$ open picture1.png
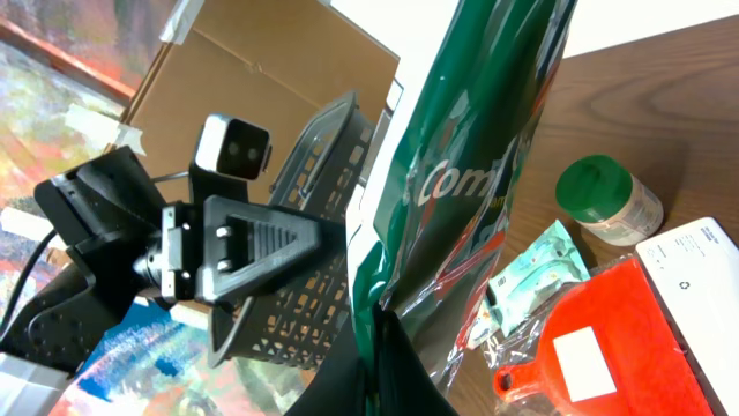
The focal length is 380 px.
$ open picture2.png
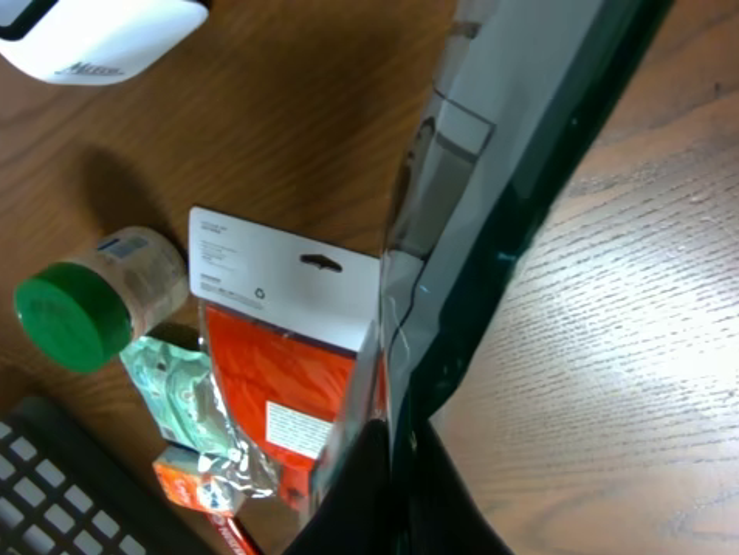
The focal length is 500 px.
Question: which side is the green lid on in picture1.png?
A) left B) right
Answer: B) right

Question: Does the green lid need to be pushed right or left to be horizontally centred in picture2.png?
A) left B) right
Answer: B) right

